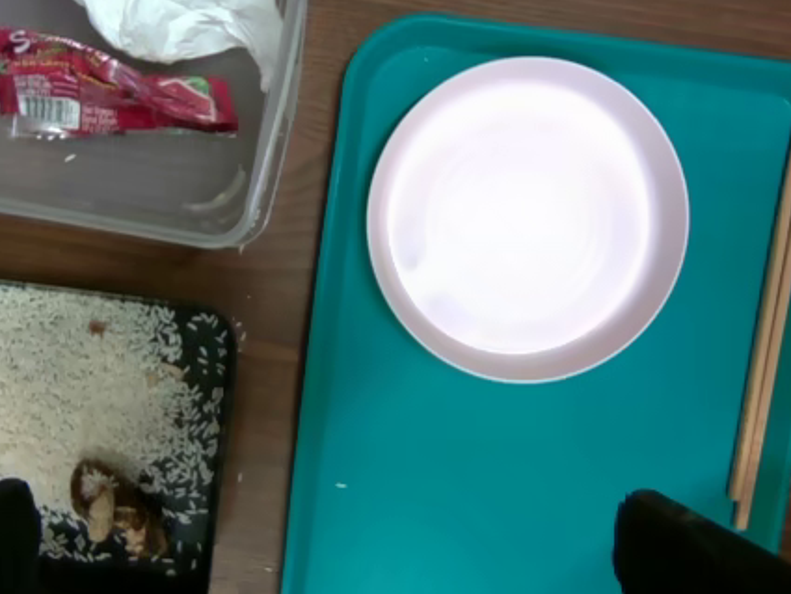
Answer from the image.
Tell me the horizontal and vertical moves to align the end effector with the red wrapper. left: 12.1 centimeters, up: 3.3 centimeters
how far to the teal tray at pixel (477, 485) from the fingertips 31.1 centimeters
Nearer to the end effector: the chopsticks or the pink plate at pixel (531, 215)? the pink plate
